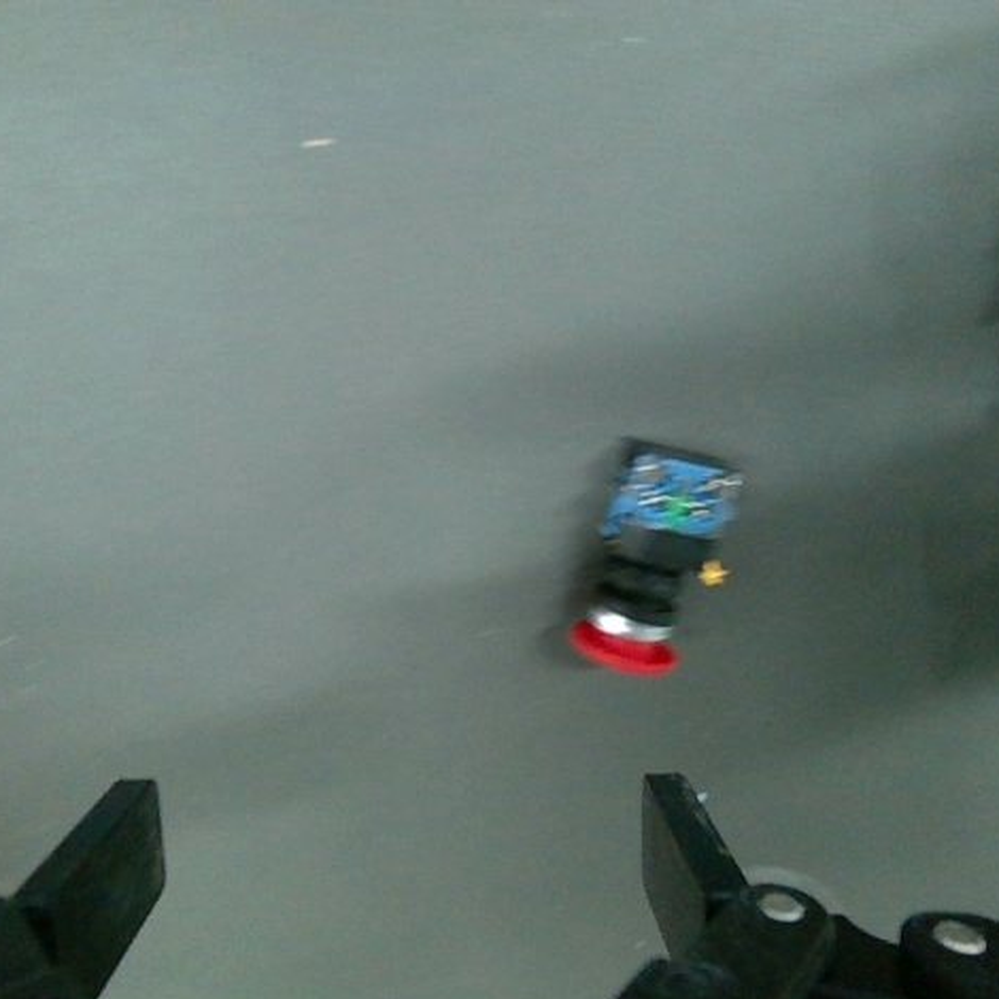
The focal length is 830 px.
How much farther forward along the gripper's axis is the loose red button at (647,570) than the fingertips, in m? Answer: Close to 0.122 meters.
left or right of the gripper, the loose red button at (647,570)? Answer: For the loose red button at (647,570), it's right.
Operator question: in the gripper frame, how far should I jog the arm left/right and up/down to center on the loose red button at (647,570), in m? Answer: Move the gripper 0.075 meters right and 0.034 meters up.
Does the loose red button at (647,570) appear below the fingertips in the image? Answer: No.
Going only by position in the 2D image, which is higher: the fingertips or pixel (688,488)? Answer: In the 2D image, pixel (688,488) appears higher than the fingertips.
